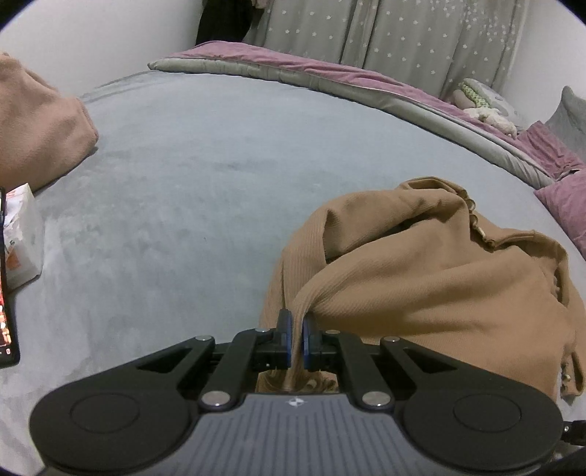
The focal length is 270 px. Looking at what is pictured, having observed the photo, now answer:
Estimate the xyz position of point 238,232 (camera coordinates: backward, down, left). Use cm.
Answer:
(-26.2, -2.0, 5.6)

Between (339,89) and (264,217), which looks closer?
(264,217)

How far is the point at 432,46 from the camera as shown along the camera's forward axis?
150.8cm

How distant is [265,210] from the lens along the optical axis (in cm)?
29.6

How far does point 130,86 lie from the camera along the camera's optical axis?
662mm

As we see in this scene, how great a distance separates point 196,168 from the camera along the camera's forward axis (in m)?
0.336

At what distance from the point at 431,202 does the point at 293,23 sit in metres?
2.279

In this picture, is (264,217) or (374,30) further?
(374,30)

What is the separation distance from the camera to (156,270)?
21.0 cm

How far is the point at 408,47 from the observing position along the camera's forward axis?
1.581 metres

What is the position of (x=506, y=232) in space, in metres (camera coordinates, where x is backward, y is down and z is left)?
(-0.320, -0.030, -0.316)

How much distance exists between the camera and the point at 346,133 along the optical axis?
54.8cm

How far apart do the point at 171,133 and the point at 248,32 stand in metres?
2.204

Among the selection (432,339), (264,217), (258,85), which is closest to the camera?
(432,339)

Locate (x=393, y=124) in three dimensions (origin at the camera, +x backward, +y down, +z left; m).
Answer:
(-0.721, -0.384, -0.294)

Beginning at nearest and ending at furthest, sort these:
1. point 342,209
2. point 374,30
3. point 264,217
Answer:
1. point 342,209
2. point 264,217
3. point 374,30

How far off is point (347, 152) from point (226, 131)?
8.66 inches

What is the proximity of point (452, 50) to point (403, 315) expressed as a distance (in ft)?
7.978

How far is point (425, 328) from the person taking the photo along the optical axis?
0.184 meters

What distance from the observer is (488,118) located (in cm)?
83.3

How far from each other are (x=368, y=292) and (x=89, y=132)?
0.476 meters

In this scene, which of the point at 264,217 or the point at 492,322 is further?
the point at 264,217

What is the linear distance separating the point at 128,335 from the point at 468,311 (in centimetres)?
27.3
